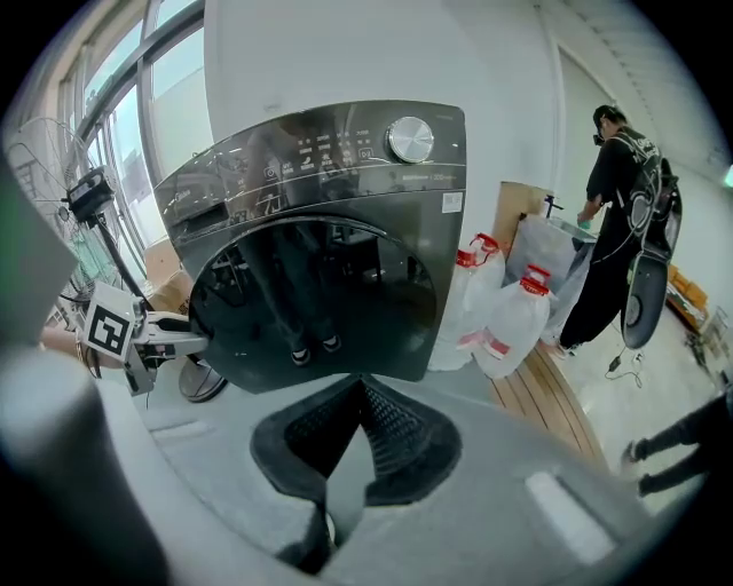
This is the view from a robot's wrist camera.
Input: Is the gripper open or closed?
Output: The gripper looks closed, with the tips of its two fingers meeting.
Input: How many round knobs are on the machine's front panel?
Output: There is one round knob on the panel.
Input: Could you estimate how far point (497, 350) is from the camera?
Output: approximately 61 centimetres
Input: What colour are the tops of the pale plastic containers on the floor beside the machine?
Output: The tops of the containers are red.
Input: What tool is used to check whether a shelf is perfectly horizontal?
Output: A spirit level
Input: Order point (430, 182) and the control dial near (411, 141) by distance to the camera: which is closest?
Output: the control dial near (411, 141)
